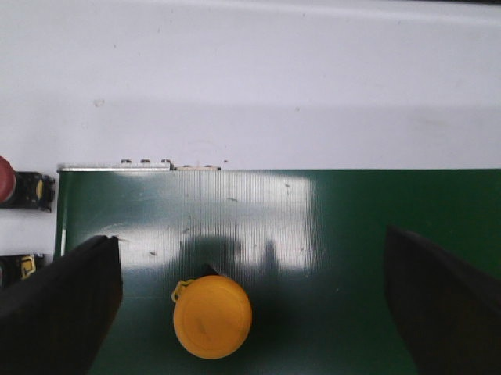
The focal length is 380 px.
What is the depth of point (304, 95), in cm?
35.9
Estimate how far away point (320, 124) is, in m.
0.353
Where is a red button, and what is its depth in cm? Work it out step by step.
Location: (8, 176)
Opposite edges: (7, 162), (7, 198)
Apparent span = 198 − 162 = 36 px
Actual span ≈ 2.4 cm
Distance from the camera = focal length × actual span / apparent span = 380 × 2.4 / 36 = 25.3 cm
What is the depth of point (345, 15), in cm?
38.0
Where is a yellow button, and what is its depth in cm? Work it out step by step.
Location: (213, 312)
Opposite edges: (174, 317), (251, 317)
Apparent span = 251 − 174 = 77 px
Actual span ≈ 3.5 cm
Distance from the camera = focal length × actual span / apparent span = 380 × 3.5 / 77 = 17.3 cm
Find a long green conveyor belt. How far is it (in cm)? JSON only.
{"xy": [296, 236], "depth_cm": 26.6}
